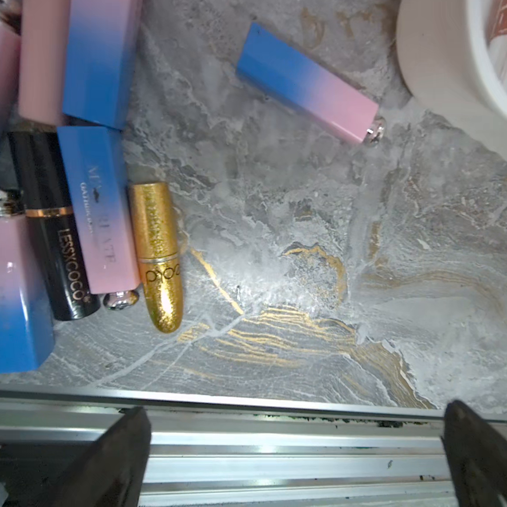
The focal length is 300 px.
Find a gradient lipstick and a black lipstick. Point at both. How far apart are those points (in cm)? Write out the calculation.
Gradient lipstick: at (307, 82), depth ≈ 13.8 cm
Black lipstick: at (50, 232), depth ≈ 12.9 cm
Gap in the image plane ≈ 12.9 cm
Depth gap = 13.8 − 12.9 = 0.9 cm
Total distance = √(gap in the image plane² + depth gap²) = √(12.9² + 0.9²) = 12.9 cm
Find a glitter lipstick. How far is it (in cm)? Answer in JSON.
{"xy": [157, 255], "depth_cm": 14.3}
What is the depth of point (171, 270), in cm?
14.7
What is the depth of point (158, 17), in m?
0.13
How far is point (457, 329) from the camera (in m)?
0.23
